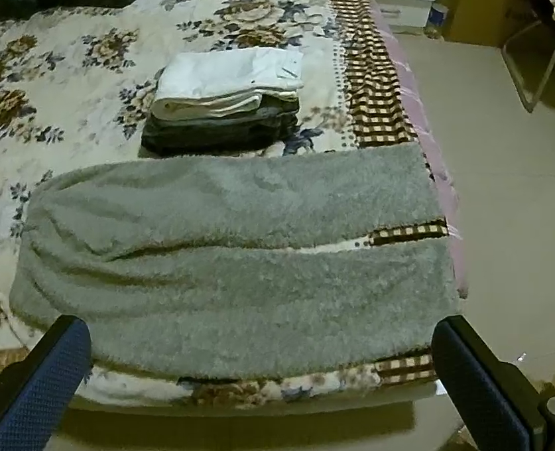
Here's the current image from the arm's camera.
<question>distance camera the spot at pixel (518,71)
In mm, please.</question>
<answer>about 1893 millimetres</answer>
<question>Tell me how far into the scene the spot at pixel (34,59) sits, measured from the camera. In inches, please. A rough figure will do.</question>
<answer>about 45 inches</answer>
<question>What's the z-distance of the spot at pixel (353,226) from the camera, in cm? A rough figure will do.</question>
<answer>about 84 centimetres</answer>
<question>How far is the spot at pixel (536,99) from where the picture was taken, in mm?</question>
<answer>about 1736 millimetres</answer>
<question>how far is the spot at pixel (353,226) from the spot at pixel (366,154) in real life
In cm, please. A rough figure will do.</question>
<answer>about 19 centimetres</answer>
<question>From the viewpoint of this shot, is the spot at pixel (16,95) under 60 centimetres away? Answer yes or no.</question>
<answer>no</answer>
